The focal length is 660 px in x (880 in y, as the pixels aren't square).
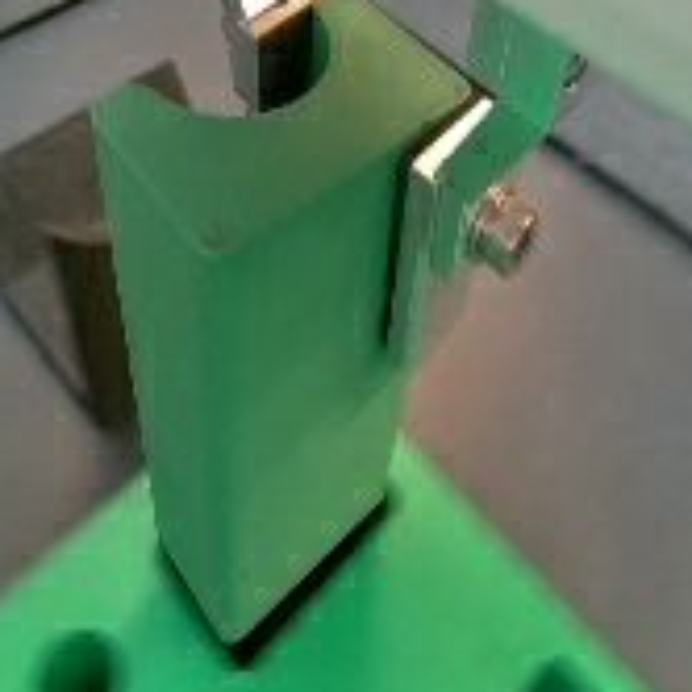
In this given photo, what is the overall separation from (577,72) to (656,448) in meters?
0.212

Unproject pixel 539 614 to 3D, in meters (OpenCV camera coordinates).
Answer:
(0.053, 0.055, 0.177)

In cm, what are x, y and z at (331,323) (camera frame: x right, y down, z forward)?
(-0.3, -0.3, 12.3)

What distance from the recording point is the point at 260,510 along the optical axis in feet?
0.454

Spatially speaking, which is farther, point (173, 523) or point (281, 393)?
point (173, 523)

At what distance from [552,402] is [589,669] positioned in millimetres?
126

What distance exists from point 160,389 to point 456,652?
0.095 m

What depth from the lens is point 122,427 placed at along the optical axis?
0.850 ft

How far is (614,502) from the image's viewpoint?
0.260 m

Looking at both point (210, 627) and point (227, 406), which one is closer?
point (227, 406)

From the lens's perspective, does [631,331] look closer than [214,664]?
No

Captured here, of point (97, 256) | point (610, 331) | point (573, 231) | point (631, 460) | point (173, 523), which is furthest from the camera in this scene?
point (573, 231)

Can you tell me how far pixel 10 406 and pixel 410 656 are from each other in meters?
0.185

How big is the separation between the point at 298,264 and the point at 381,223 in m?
0.020

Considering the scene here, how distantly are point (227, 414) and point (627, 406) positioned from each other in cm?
22.4

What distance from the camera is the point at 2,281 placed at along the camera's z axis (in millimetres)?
289

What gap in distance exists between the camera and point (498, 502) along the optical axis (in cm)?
25.5

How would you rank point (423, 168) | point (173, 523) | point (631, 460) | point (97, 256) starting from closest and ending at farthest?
point (423, 168)
point (173, 523)
point (97, 256)
point (631, 460)

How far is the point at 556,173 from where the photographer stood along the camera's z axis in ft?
1.224

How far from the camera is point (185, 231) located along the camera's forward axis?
0.319 ft

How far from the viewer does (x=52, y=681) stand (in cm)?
16.3

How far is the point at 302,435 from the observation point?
0.136 m

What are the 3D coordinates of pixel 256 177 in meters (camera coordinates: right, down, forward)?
(-0.014, -0.020, 0.104)
